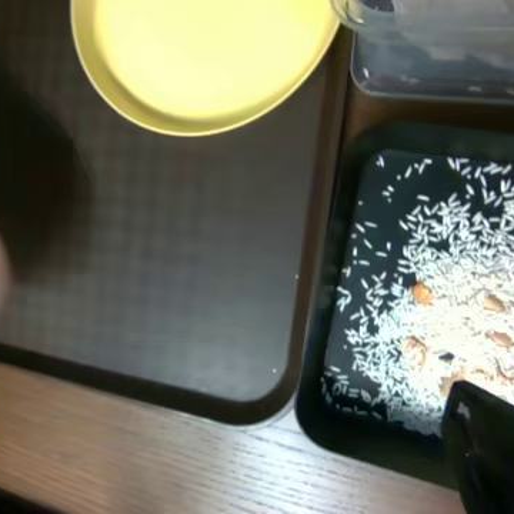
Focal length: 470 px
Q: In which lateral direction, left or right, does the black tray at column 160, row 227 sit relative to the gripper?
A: left
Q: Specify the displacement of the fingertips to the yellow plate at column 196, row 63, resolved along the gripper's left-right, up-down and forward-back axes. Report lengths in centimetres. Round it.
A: left 1 cm, up 6 cm, forward 26 cm
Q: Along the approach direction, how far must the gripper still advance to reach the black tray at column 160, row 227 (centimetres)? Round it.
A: 23 cm
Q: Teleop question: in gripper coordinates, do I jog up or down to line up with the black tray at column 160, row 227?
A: down
